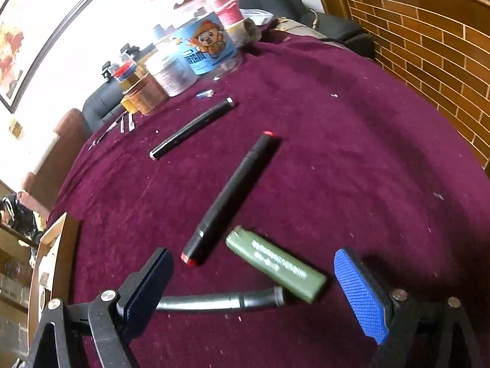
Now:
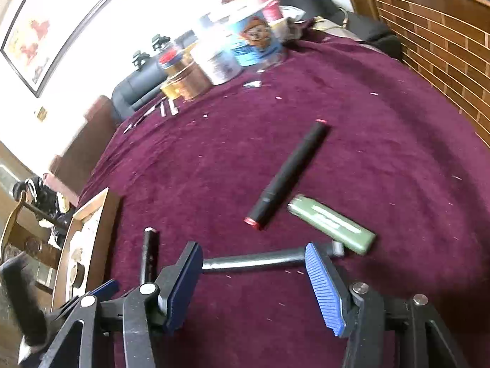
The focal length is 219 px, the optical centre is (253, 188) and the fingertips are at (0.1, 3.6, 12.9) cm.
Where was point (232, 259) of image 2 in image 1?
[171, 300]
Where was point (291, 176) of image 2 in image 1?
[229, 204]
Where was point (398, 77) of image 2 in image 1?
[361, 74]
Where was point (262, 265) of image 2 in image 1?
[199, 310]
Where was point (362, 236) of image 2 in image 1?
[309, 281]
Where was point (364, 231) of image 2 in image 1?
[312, 273]
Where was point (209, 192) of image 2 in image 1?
[152, 219]
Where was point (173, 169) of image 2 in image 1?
[123, 192]
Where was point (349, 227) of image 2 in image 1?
[293, 269]
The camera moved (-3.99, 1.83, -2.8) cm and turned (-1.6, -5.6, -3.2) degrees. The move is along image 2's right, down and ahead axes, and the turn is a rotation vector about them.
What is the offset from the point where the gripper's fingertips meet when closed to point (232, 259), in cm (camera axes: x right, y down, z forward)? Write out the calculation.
In image 1: (171, 300)
Lens distortion: too large to triangulate
Estimated depth ~ 18.7 cm
Right of the camera ~ -1.9 cm
Down from the camera ~ 6.3 cm
From the fingertips = (right, down, depth) - fingertips = (-1.9, 6.3, 18.7) - (0.1, 3.6, 12.9) = (-2.0, 2.7, 5.8) cm
Between the fingers? no
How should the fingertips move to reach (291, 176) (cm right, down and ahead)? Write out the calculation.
In image 1: (229, 204)
Lens distortion: small
With the camera's turn undone = (229, 204) rotated by (1.6, 5.6, 3.2) degrees = (250, 197)
Parallax in x = 250 - 291 = -41 px
Pixels from centre = 250 - 253 = -3 px
Depth = (focal length * move right - pixels from centre * move ahead) / parallax = (219 * (-3.99) - (-3) * (-2.8)) / (-41) = (-873.81 - 8.4) / (-41) = -882.21 / (-41) = 21.5 cm
Right of the camera = (x - centre x) * depth / focal length = (291 - 253) * 21.5 / 219 = 3.7 cm
Down from the camera = (y - centre y) * depth / focal length = (176 - 188) * 21.5 / 219 = -1.2 cm
From the fingertips = (right, down, depth) - fingertips = (3.7, -1.2, 21.5) - (0.1, 3.6, 12.9) = (3.6, -4.8, 8.6) cm
Between the fingers? no
